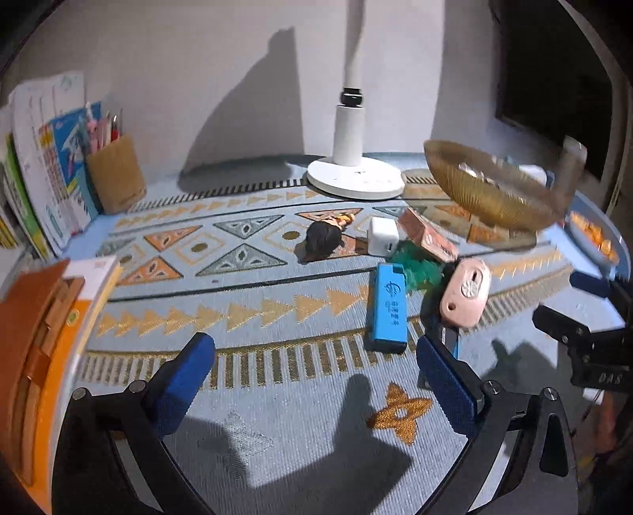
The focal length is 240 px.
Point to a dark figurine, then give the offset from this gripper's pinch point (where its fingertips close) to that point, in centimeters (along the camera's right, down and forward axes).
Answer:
(325, 236), offset (1.0, -5.9, 7.9)

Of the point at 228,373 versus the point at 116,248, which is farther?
the point at 116,248

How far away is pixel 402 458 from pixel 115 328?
0.23 m

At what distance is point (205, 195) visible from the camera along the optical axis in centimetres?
33.1

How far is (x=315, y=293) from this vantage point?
0.635ft

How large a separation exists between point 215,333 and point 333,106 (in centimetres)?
40.3

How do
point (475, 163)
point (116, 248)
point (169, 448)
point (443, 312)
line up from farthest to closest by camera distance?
point (475, 163), point (116, 248), point (443, 312), point (169, 448)

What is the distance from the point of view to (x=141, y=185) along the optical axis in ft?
1.09

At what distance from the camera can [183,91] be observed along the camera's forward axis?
0.957 ft

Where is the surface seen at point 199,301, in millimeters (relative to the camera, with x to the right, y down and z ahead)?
(-94, 30, 183)

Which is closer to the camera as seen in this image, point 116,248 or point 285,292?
point 285,292

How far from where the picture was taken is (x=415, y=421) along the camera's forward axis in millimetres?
115

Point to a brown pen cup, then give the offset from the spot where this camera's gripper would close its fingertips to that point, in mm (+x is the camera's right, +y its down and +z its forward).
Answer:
[117, 174], offset (-316, -179, 146)

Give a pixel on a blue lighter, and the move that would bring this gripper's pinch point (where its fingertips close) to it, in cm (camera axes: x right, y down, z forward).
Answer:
(388, 305), offset (5.4, -0.5, 3.8)

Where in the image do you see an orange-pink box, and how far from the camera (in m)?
(427, 236), 0.187 m

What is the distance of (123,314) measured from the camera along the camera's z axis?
0.17 metres

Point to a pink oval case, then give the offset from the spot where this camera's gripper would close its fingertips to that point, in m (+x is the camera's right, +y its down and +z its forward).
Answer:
(465, 291), offset (0.112, -0.015, 0.023)

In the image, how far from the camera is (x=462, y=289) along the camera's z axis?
155 mm

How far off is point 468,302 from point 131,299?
284mm

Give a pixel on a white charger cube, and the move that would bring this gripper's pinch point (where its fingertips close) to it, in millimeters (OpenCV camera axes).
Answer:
[383,237], offset (63, -59, 83)

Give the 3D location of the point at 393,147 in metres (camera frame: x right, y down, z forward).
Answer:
(0.162, -0.237, 0.433)

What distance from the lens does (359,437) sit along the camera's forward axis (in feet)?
0.36

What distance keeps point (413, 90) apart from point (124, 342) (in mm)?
567
